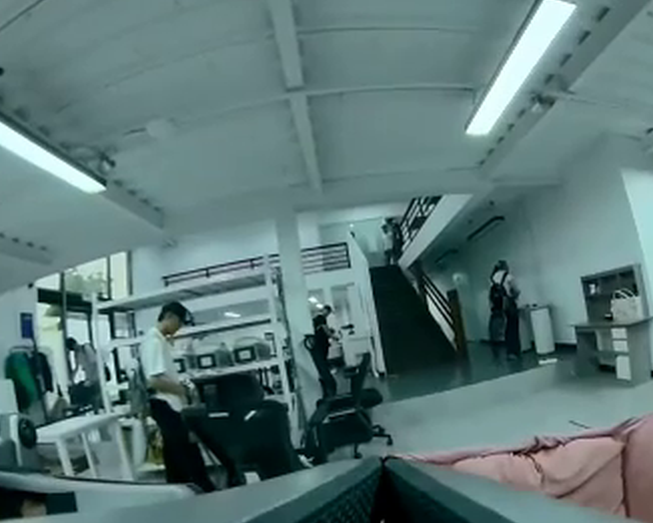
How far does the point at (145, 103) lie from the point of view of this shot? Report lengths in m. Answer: 1.94
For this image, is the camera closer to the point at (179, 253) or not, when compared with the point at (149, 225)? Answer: No
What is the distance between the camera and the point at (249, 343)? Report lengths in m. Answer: 2.84
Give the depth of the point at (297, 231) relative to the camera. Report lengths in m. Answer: 3.36
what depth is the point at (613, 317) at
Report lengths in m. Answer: 2.38
